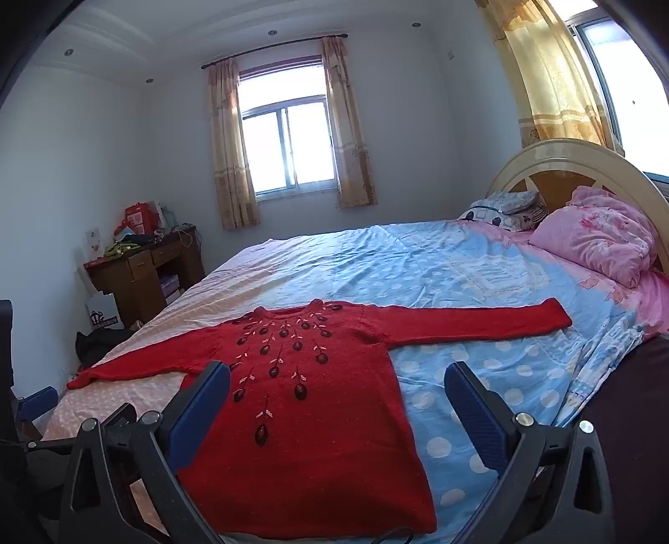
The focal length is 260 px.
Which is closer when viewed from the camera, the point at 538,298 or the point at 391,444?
the point at 391,444

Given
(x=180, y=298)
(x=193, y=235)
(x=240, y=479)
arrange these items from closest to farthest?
(x=240, y=479) < (x=180, y=298) < (x=193, y=235)

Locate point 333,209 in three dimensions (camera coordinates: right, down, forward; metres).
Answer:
(-0.033, -0.769, 2.427)

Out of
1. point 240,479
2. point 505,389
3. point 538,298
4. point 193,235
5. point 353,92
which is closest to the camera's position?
point 240,479

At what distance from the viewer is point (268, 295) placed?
29.78 inches

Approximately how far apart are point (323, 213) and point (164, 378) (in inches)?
88.19

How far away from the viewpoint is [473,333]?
1.375 ft

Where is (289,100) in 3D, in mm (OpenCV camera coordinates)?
(-475, -1903, 2075)

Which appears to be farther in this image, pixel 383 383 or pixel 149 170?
pixel 149 170

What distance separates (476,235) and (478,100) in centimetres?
149.7

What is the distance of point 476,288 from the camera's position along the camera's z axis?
59.7cm

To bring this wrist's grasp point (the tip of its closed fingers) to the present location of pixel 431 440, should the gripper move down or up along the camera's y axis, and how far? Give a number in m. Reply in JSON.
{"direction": "down", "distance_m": 0.150}

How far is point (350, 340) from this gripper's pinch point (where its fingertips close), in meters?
0.340

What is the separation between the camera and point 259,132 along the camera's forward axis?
219.6cm

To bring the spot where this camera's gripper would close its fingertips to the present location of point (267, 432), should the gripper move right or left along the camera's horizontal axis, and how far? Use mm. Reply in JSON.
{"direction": "left", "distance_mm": 93}

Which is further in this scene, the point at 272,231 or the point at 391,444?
the point at 272,231

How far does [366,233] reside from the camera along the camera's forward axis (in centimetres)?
149.3

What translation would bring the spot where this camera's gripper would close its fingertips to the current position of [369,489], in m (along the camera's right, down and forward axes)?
(0.035, 0.184, 0.089)

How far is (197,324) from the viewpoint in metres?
0.603

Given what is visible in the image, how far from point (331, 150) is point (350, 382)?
2.431 m

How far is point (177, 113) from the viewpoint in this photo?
76.54 inches

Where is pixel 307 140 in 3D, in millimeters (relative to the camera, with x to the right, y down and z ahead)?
(-288, -1470, 2259)

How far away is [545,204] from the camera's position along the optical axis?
1137 mm

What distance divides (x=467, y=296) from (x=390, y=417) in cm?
38.6

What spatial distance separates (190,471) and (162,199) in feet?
9.655

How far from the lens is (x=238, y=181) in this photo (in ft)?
7.254

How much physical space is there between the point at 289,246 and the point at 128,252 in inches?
48.40
